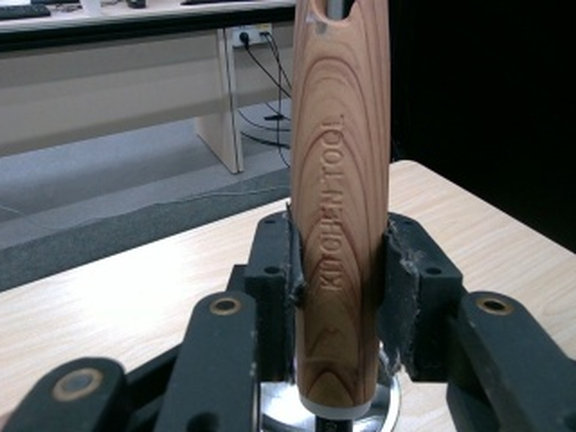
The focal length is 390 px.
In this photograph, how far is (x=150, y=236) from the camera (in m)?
1.631

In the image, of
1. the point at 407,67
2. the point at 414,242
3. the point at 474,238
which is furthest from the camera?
the point at 407,67

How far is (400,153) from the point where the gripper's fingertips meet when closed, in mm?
1716

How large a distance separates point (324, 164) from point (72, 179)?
2.203 meters

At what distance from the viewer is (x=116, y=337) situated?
41.2 cm

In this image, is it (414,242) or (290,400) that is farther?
(290,400)

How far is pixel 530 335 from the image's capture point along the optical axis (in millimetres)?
62

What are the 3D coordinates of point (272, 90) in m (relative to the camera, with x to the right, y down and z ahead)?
(-0.072, -0.602, 1.885)

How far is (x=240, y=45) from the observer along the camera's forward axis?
1686 millimetres

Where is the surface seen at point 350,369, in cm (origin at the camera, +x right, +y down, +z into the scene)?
(1.6, 3.9, 9.8)

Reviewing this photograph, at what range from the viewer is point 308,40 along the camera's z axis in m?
0.088

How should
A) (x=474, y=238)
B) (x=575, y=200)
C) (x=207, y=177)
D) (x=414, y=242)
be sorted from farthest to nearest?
(x=207, y=177), (x=575, y=200), (x=474, y=238), (x=414, y=242)

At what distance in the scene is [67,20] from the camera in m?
0.968

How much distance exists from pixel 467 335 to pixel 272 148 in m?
2.239

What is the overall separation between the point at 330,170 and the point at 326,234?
0.015 m

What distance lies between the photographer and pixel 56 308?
1.455 ft

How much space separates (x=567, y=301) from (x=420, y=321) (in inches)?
19.03

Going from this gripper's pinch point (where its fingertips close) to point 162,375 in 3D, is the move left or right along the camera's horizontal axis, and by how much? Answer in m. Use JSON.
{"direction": "left", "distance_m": 0.036}

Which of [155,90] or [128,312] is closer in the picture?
[128,312]

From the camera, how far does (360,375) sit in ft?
0.329

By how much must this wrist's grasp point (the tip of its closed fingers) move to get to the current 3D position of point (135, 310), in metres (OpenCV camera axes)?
(-0.183, 0.098, 0.328)

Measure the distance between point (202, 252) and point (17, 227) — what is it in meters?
1.547

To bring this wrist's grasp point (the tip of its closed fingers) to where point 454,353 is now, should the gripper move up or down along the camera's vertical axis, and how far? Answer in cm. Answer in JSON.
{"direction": "down", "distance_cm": 1.9}

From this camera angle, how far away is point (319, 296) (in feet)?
0.310

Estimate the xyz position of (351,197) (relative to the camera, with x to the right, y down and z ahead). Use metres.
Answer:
(0.015, -0.004, 0.091)

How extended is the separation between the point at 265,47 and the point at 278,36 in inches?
2.85
